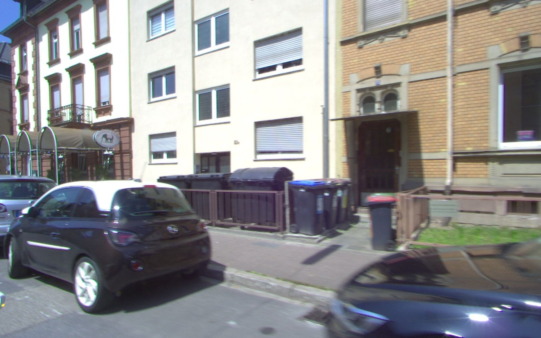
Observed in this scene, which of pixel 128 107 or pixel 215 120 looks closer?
pixel 215 120

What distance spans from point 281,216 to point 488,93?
5455 millimetres

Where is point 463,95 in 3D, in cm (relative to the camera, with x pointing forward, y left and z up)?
(720, -458, 166)

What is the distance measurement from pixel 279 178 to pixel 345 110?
3.38m

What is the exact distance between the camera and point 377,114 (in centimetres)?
744

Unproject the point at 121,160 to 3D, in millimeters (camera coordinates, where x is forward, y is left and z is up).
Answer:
(15284, 7412, 423)

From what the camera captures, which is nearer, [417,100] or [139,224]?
[139,224]

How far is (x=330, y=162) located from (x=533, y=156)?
4704 mm

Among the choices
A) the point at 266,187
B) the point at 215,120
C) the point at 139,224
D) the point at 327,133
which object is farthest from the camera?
the point at 215,120

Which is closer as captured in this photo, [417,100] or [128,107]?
[417,100]

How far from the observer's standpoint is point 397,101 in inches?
328

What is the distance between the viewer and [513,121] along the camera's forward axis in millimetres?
10814

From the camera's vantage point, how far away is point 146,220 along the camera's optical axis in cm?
371

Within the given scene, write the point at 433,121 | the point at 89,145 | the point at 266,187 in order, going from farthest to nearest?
the point at 89,145, the point at 433,121, the point at 266,187

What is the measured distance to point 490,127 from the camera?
6.88 metres

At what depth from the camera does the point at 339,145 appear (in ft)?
29.6

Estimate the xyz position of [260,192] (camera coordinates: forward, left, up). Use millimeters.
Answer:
(6771, 216, -501)

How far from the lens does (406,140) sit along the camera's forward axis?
314 inches

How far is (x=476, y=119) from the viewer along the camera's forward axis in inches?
277

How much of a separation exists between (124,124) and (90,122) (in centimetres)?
324

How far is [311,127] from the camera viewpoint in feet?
31.4

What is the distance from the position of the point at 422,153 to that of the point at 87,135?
14446 mm

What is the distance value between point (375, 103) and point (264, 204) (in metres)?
4.45
